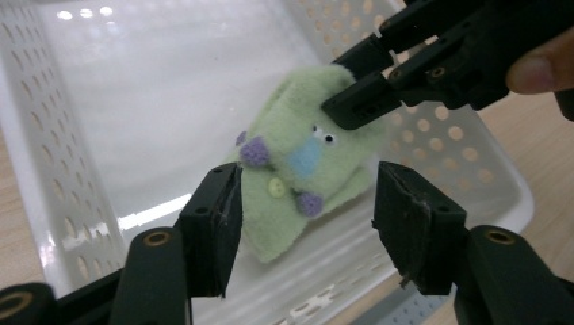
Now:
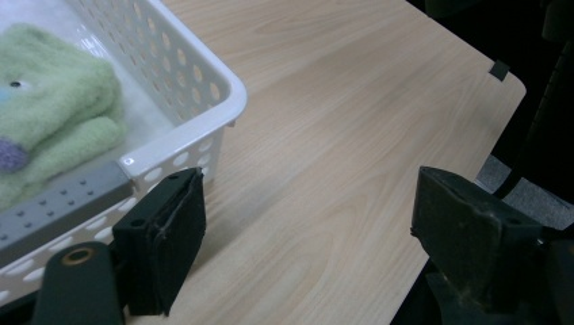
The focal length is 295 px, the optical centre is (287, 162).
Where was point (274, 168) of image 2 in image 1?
hidden
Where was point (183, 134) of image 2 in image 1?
hidden
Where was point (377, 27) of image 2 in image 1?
hidden
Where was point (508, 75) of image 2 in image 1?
out of view
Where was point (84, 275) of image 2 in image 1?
on the gripper
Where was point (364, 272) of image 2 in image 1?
out of view
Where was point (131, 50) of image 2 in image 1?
hidden
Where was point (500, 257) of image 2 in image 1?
on the gripper
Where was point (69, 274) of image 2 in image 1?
on the gripper
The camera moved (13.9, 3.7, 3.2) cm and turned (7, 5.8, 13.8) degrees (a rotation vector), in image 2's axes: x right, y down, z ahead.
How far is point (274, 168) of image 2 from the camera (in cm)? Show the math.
Same point in image 1: hidden, so can't triangulate
Depth: about 21.9 cm
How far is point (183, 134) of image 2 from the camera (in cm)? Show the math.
Same point in image 1: hidden, so can't triangulate
Depth: about 11.7 cm
